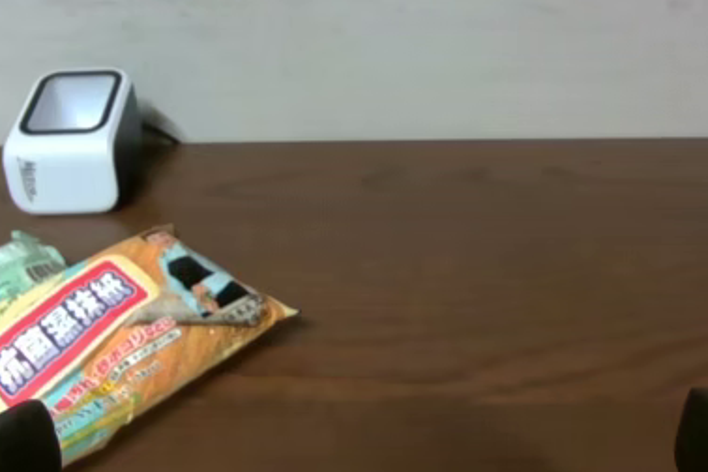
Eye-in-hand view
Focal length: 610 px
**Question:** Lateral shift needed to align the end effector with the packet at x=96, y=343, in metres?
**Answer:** 0.129 metres left

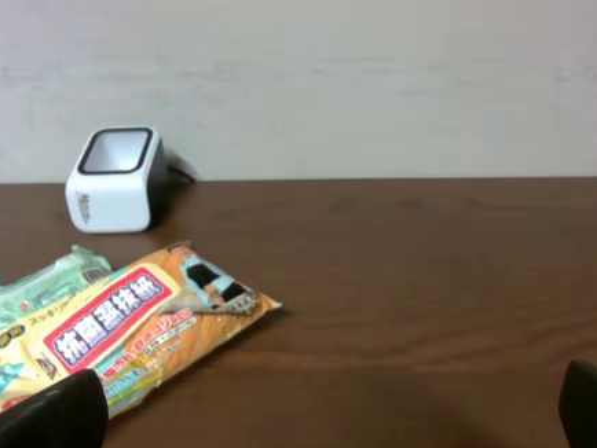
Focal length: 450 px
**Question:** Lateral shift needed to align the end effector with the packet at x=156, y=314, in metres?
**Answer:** 0.117 metres left

